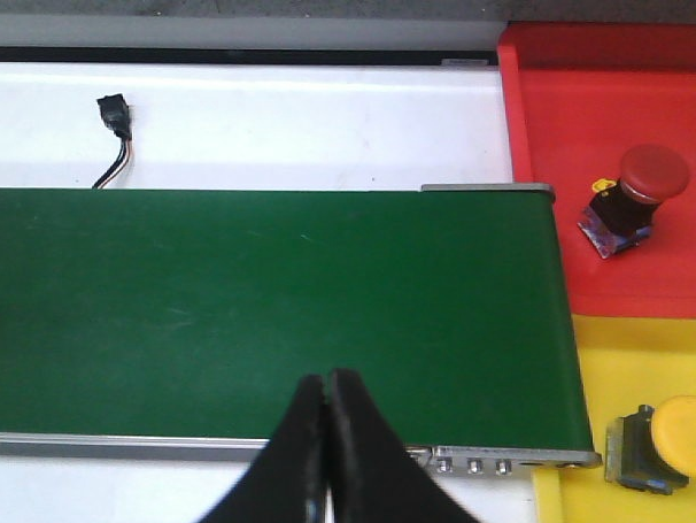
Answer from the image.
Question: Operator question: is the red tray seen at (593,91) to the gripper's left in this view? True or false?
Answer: false

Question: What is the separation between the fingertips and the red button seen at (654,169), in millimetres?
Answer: approximately 299 mm

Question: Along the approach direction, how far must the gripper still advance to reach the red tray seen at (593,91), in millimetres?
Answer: approximately 380 mm

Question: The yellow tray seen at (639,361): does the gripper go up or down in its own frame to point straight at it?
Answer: down

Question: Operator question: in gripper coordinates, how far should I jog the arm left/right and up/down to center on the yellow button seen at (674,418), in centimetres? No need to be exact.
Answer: right by 16 cm and down by 9 cm

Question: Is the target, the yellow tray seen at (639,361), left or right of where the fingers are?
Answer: right

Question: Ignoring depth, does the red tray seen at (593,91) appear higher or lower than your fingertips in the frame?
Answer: higher

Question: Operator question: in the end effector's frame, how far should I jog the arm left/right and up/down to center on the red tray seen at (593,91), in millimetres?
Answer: right by 210 mm and up by 39 mm

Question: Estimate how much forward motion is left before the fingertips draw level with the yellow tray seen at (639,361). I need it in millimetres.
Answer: approximately 215 mm

